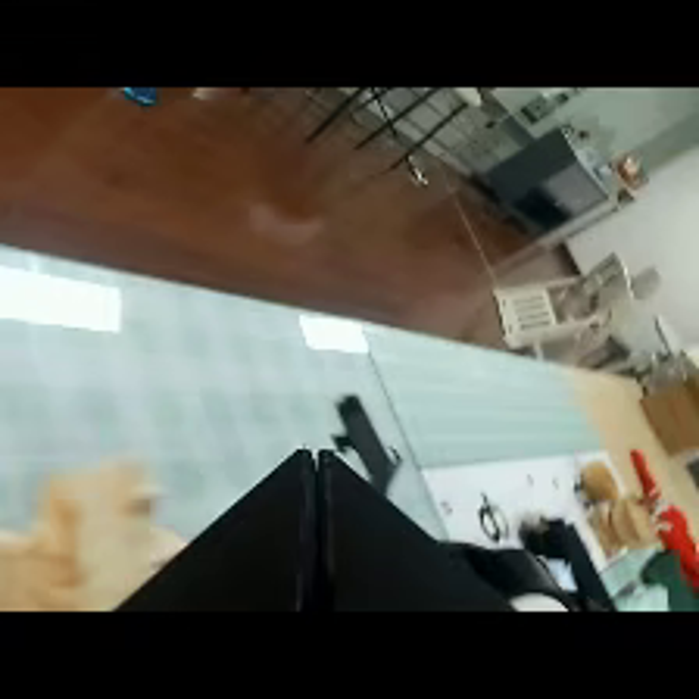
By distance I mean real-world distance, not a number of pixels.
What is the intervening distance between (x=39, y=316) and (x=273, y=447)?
0.955ft

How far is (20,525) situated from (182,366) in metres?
0.263

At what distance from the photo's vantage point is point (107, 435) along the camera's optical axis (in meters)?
0.644

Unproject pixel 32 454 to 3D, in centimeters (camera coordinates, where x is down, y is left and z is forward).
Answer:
(7.1, 22.5, 57.7)

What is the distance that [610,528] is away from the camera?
166.1 cm

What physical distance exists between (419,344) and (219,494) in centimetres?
65.4

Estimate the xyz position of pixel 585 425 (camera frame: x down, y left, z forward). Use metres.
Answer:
(0.167, -0.670, 1.938)

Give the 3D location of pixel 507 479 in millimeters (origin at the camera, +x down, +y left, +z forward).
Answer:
(209, -322, 1330)

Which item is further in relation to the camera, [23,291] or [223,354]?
[223,354]

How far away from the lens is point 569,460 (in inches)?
66.22

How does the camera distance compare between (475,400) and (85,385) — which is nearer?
(85,385)

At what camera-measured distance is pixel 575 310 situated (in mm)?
4962

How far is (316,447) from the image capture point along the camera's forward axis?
0.890m

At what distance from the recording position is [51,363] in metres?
0.632

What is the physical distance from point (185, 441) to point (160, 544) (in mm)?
115

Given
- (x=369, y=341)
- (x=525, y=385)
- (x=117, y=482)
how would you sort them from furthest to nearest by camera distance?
(x=525, y=385)
(x=369, y=341)
(x=117, y=482)

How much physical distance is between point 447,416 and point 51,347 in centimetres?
75.6

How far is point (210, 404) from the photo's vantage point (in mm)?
772

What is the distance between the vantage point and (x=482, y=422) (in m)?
1.359

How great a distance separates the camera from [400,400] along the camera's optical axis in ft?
3.725

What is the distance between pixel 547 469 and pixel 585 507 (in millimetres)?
163

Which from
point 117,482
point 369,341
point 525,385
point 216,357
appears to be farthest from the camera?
point 525,385

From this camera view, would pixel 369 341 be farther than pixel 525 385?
No
